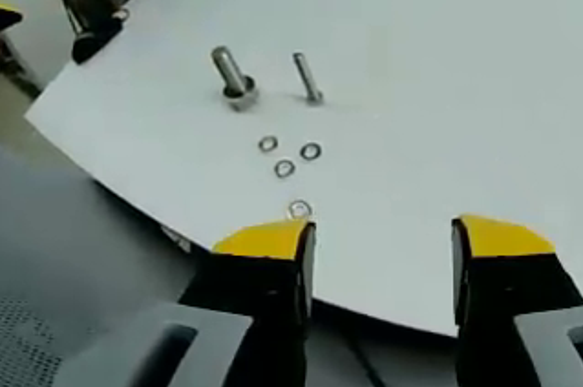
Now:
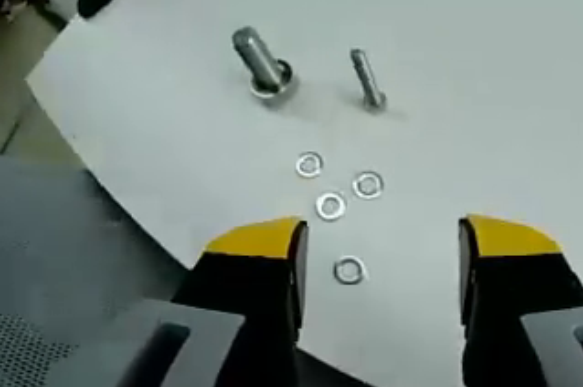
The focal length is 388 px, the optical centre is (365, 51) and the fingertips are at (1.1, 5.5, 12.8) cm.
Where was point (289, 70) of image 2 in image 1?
[252, 82]
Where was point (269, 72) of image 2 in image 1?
[237, 81]
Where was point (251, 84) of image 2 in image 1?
[223, 93]
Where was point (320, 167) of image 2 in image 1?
[277, 146]
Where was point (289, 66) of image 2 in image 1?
[252, 80]
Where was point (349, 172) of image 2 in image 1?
[299, 146]
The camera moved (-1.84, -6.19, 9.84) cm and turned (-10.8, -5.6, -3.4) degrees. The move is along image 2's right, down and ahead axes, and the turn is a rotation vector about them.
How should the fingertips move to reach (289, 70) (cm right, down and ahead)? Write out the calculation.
In image 1: (252, 82)
Lens distortion: small
Corrected for the turn = (252, 82) rotated by (10.8, 5.6, 3.4) degrees = (292, 3)
Parallax in y = 3 - 70 = -67 px
Pixels from centre = 3 - 51 = -48 px
Depth = (focal length * move down - pixels from centre * move ahead) / parallax = (388 * (-6.19) - (-48) * 9.84) / (-67) = (-2401.72 - (-472.32)) / (-67) = -1929.4 / (-67) = 28.8 cm
Right of the camera = (x - centre x) * depth / focal length = (289 - 365) * 28.8 / 388 = -5.6 cm
Down from the camera = (y - centre y) * depth / focal length = (70 - 51) * 28.8 / 388 = 1.4 cm
From the fingertips = (right, down, depth) - fingertips = (-5.6, 1.4, 28.8) - (1.1, 5.5, 12.8) = (-6.7, -4.1, 16.0) cm
Between the fingers? no
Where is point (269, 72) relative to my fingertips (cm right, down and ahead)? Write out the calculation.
In image 1: (237, 81)
Lens distortion: small
Corrected for the turn = (237, 81) rotated by (10.8, 5.6, 3.4) degrees = (278, 1)
Parallax in y = 1 - 72 = -71 px
Pixels from centre = 1 - 51 = -50 px
Depth = (focal length * move down - pixels from centre * move ahead) / parallax = (388 * (-6.19) - (-50) * 9.84) / (-71) = (-2401.72 - (-492)) / (-71) = -1909.72 / (-71) = 26.9 cm
Right of the camera ≈ -6.8 cm
Down from the camera ≈ 1.5 cm
From the fingertips = (right, down, depth) - fingertips = (-6.8, 1.5, 26.9) - (1.1, 5.5, 12.8) = (-7.9, -4.0, 14.1) cm
Between the fingers? no
